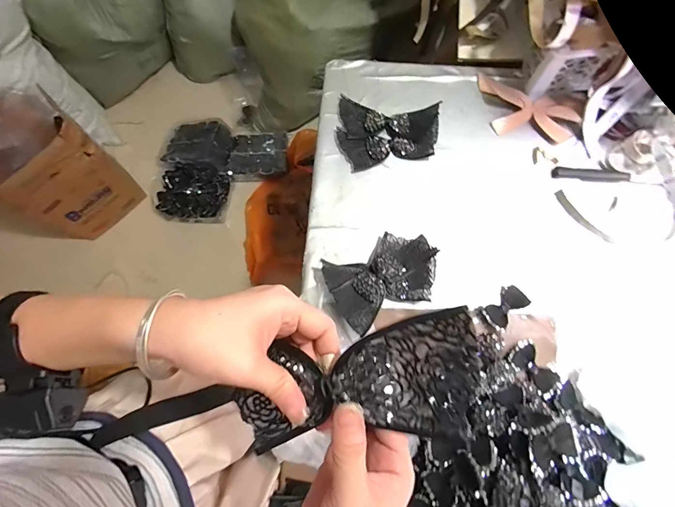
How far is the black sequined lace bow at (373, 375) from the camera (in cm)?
24.4
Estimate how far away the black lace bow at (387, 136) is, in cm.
72.6
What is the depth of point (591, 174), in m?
0.684
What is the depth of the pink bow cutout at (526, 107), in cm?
72.0
